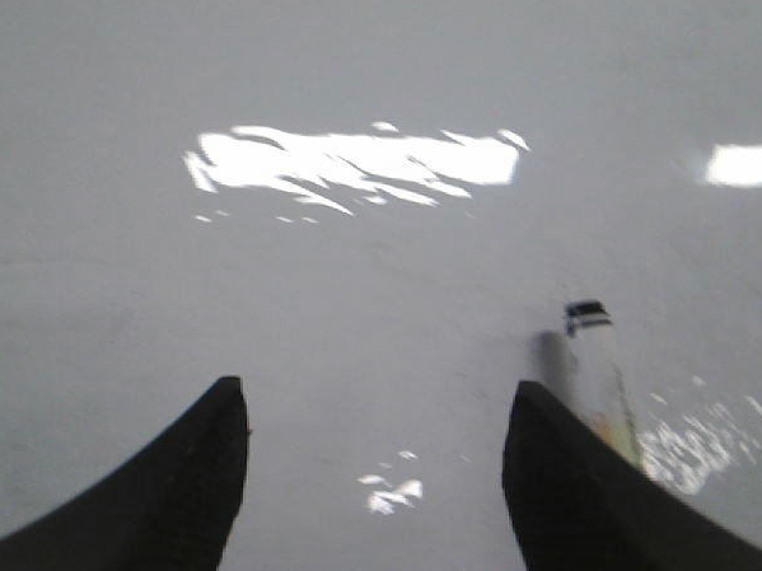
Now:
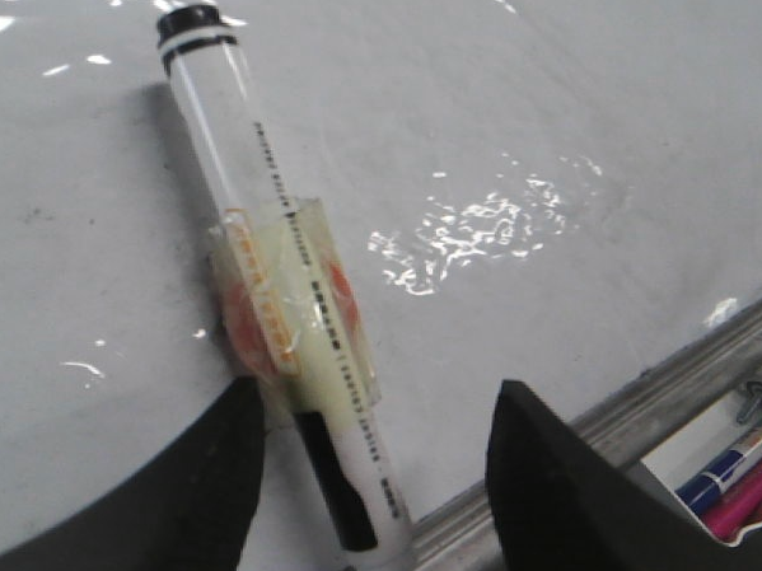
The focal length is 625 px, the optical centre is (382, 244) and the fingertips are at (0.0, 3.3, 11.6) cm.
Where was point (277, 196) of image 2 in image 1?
[623, 409]
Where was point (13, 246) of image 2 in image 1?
[468, 408]
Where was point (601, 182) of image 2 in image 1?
out of view
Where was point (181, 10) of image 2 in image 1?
[586, 305]
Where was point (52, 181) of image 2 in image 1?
[490, 377]
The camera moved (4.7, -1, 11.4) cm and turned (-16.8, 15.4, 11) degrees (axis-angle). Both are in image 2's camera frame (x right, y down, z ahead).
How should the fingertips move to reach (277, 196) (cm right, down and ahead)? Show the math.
In image 1: (623, 409)
Lens distortion: small
Corrected for the turn = (623, 409) rotated by (16.8, -15.4, -11) degrees = (448, 189)
Disparity in x = 448 - 277 = 171 px
Pixels from centre = 448 - 382 = 66 px
Depth = (focal length * move right - pixels from centre * move ahead) / disparity = (625 * 4.7 - 66 * 11.4) / 171 = (2937.5 - 752.4) / 171 = 2185.1 / 171 = 12.8 cm
Right of the camera = (x - centre x) * depth / focal length = (277 - 382) * 12.8 / 625 = -2.2 cm
Down from the camera = (y - centre y) * depth / focal length = (196 - 244) * 12.8 / 625 = -1.0 cm
From the fingertips = (right, down, depth) - fingertips = (-2.2, -1.0, 12.8) - (0.0, 3.3, 11.6) = (-2.2, -4.3, 1.2) cm
Between the fingers? no
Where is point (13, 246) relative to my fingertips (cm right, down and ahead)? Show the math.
In image 1: (468, 408)
Lens distortion: small
Corrected for the turn = (468, 408) rotated by (16.8, -15.4, -11) degrees = (310, 218)
Disparity in x = 310 - 13 = 297 px
Pixels from centre = 310 - 382 = -72 px
Depth = (focal length * move right - pixels from centre * move ahead) / disparity = (625 * 4.7 - (-72) * 11.4) / 297 = (2937.5 - (-820.8)) / 297 = 3758.3 / 297 = 12.7 cm
Right of the camera = (x - centre x) * depth / focal length = (13 - 382) * 12.7 / 625 = -7.5 cm
Down from the camera = (y - centre y) * depth / focal length = (246 - 244) * 12.7 / 625 = 0.0 cm
From the fingertips = (right, down, depth) - fingertips = (-7.5, 0.0, 12.7) - (0.0, 3.3, 11.6) = (-7.5, -3.3, 1.1) cm
Between the fingers? no
